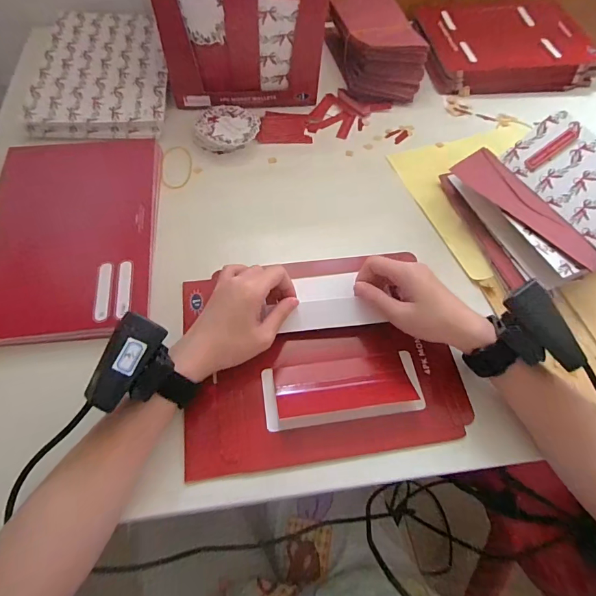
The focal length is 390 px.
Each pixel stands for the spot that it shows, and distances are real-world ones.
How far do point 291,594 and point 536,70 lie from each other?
2.688ft

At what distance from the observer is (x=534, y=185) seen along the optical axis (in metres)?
0.46

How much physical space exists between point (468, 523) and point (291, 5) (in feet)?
2.92

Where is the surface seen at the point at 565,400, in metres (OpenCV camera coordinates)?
(0.216, 0.083, 0.315)

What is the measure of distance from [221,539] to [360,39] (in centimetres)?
70.2

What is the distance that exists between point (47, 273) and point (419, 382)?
0.40 meters

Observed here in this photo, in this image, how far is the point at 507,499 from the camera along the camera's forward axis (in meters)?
0.56

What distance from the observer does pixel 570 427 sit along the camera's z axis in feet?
1.04

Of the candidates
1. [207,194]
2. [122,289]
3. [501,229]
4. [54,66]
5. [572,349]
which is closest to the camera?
[572,349]

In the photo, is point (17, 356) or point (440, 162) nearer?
point (17, 356)

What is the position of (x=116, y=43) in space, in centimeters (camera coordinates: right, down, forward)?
(-26.9, -37.8, 58.0)

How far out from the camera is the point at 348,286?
1.286 ft

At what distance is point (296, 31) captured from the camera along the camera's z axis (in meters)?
0.49

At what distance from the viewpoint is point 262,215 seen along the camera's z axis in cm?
47.7

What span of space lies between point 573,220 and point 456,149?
17.7cm

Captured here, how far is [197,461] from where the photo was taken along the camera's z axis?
33.1 cm

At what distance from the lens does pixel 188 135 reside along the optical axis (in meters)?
0.52

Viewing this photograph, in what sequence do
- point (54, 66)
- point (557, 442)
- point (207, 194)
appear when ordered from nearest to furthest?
point (557, 442), point (207, 194), point (54, 66)

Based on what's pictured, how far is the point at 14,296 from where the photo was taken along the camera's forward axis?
397 millimetres

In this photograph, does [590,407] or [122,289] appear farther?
[122,289]

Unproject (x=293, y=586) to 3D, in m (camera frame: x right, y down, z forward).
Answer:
(-0.005, 0.355, 0.481)

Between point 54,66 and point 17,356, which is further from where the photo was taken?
point 54,66

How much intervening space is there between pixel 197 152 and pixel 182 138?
0.03 meters
